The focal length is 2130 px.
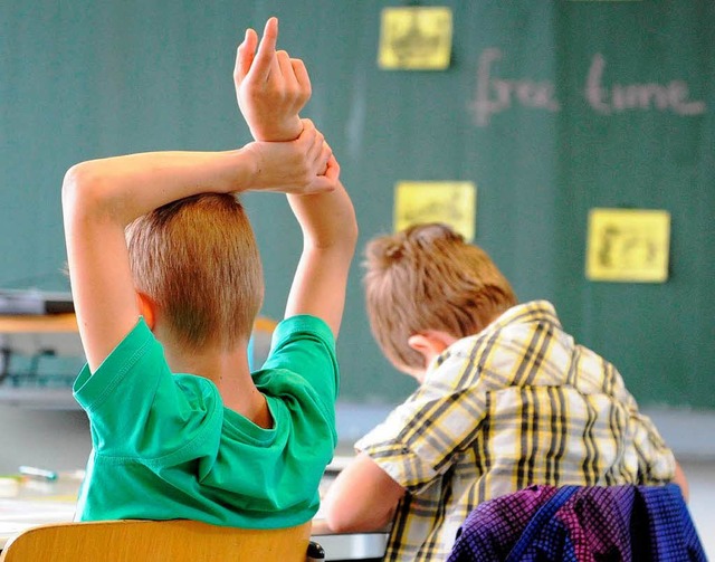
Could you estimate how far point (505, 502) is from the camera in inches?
90.9

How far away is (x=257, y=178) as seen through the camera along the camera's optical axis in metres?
2.02

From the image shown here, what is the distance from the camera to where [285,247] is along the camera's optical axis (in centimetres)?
502

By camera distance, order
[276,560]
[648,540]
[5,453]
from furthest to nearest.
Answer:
[5,453] > [648,540] > [276,560]

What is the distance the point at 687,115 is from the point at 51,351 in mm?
1587

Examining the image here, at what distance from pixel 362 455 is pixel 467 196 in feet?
7.40

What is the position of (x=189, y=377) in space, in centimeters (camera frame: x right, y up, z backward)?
(-15, -9, -190)

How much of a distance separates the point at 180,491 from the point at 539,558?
0.54 meters

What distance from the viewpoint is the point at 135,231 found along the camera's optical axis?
1975 millimetres

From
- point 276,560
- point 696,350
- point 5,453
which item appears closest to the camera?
point 276,560

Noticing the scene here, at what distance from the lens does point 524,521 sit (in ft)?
7.50

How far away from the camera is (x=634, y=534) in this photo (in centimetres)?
240

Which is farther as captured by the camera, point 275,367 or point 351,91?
point 351,91

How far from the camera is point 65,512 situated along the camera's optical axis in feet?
8.84

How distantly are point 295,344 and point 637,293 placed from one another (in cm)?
278

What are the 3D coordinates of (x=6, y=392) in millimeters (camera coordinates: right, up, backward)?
(-757, -241, -4598)

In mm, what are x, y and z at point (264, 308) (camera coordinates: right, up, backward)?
(-220, -66, -5027)

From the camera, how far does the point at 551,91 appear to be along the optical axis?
5.01 metres

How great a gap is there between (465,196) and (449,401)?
7.42 ft

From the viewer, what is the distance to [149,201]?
5.96 feet

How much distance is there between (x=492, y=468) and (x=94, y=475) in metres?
0.97

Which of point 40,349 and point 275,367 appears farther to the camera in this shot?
point 40,349
